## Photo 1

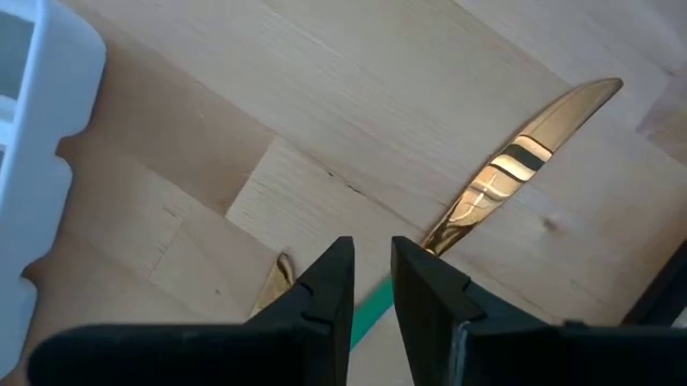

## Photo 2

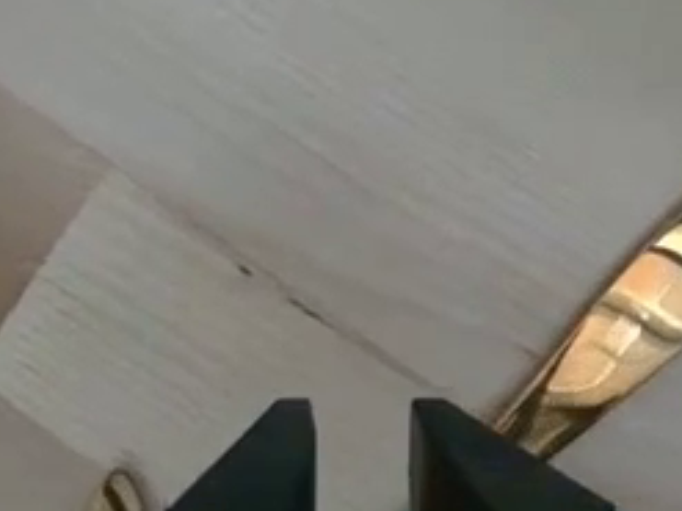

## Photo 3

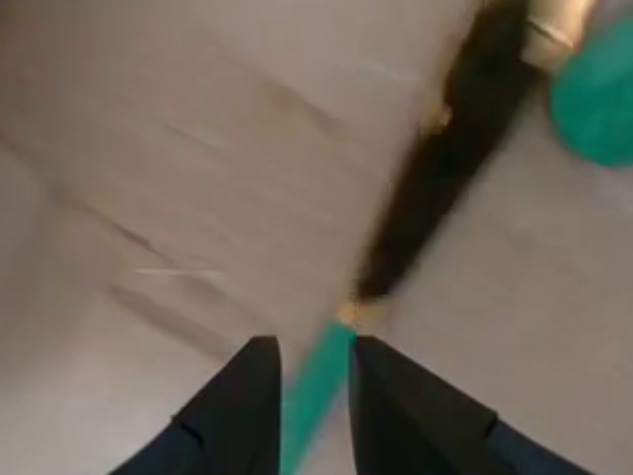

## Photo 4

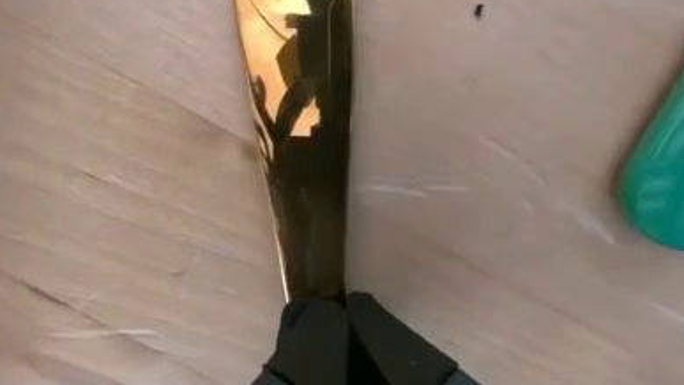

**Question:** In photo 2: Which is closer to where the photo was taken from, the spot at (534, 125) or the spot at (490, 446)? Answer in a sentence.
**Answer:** That would be the spot at (490, 446).

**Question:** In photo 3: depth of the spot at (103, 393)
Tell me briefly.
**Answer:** About 7 inches from the camera.

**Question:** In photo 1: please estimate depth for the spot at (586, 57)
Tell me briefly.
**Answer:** Estimated at 6 inches.

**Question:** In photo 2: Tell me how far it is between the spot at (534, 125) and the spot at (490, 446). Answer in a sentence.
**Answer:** The distance is about 4 inches.

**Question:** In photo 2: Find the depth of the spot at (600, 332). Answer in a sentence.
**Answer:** That's 7 inches.

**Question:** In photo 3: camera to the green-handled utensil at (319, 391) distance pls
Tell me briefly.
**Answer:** Roughly 6 inches from the viewpoint.

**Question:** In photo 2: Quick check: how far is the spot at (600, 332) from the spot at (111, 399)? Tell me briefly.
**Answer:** 4 inches or so.

